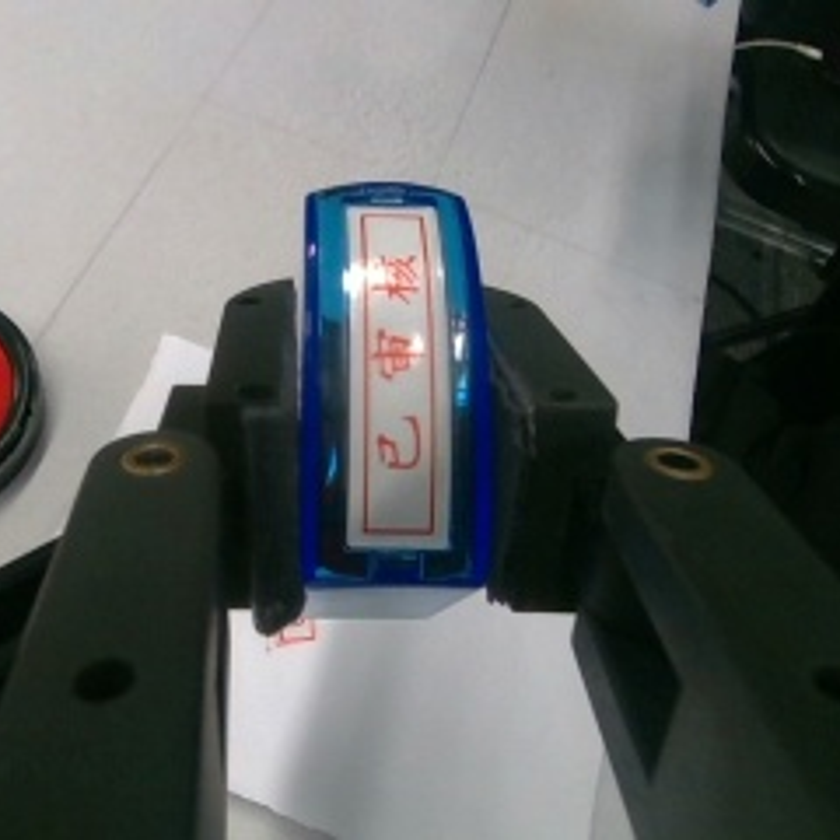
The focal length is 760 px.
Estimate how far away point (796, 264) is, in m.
1.22
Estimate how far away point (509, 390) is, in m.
0.09
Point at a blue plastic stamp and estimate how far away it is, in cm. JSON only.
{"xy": [397, 390], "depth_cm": 9.7}
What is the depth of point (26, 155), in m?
0.26
